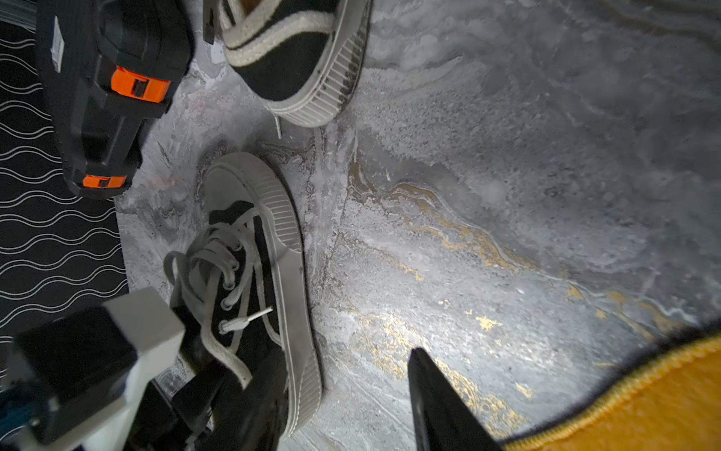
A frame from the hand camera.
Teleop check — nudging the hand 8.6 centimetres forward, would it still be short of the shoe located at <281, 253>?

yes

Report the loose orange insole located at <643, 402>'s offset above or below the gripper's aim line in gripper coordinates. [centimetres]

down by 3.2

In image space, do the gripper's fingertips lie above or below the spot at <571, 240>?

below

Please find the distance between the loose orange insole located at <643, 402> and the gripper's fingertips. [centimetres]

13.7

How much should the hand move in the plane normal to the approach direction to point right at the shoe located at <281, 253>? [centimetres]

left by 5.9, down by 3.1

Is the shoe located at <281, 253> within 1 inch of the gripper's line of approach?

no

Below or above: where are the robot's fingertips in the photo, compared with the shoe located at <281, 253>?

below

